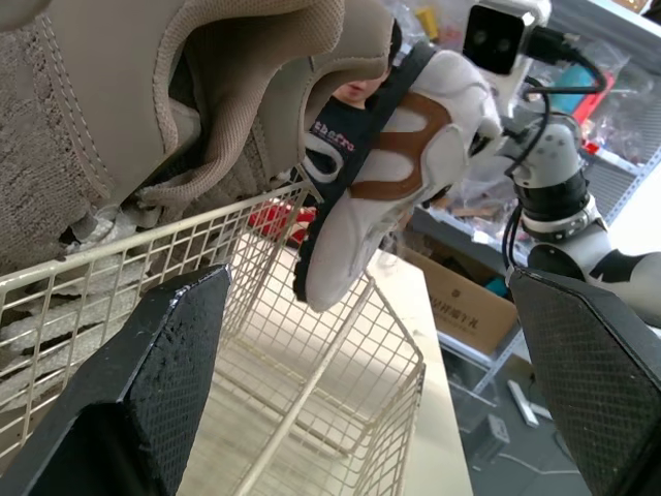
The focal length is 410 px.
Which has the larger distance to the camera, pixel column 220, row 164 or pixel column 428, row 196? pixel column 428, row 196
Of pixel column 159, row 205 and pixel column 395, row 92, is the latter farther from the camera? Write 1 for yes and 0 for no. 1
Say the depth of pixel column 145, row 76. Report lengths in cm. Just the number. 9.6
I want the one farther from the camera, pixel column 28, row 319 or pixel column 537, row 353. pixel column 28, row 319
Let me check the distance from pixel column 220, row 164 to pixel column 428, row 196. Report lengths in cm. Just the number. 11.8
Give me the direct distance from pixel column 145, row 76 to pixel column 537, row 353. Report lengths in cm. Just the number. 11.1
